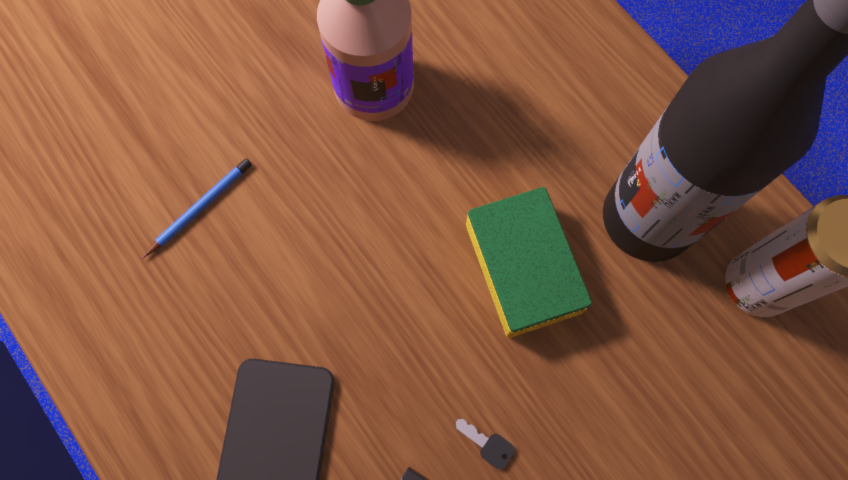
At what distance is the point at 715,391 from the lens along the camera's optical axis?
0.54 m

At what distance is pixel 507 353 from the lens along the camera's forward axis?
1.806 feet

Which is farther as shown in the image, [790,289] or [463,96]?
[463,96]

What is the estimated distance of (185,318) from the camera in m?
0.56

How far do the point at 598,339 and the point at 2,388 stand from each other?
3.266 ft

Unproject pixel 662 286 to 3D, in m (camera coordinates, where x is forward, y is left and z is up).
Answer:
(0.565, -0.185, -0.036)

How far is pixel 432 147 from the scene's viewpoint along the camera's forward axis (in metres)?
0.60

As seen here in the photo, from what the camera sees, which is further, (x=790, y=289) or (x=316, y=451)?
(x=316, y=451)

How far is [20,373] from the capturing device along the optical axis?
4.043ft

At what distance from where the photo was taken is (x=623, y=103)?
2.003 ft

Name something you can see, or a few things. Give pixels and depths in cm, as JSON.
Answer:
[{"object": "pen", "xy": [199, 206], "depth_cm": 57.6}, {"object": "key", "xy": [488, 445], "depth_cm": 52.8}]

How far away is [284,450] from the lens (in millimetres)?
522

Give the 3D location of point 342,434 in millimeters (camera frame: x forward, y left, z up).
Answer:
(534, 60, -143)

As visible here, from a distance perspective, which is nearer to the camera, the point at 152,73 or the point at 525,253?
the point at 525,253

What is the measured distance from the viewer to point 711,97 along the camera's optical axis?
0.38 metres

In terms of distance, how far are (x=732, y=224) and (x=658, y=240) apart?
98mm

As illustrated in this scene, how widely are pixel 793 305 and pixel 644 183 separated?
14.5cm

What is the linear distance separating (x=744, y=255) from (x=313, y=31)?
0.40 meters
